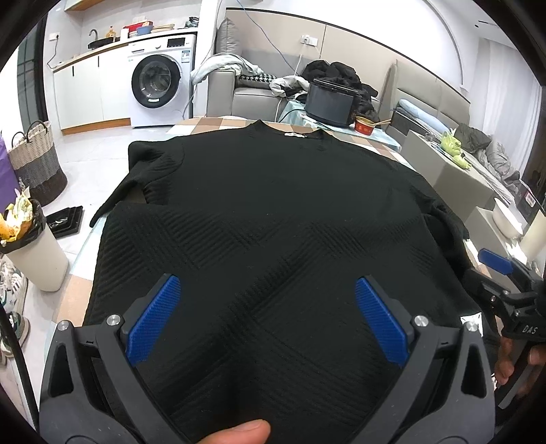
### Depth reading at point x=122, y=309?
15 centimetres

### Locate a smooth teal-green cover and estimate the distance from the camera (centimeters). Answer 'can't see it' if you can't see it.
can't see it

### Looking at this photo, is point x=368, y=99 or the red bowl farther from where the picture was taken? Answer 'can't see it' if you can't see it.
point x=368, y=99

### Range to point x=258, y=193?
29 centimetres

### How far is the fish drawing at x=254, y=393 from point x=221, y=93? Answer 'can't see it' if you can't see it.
can't see it

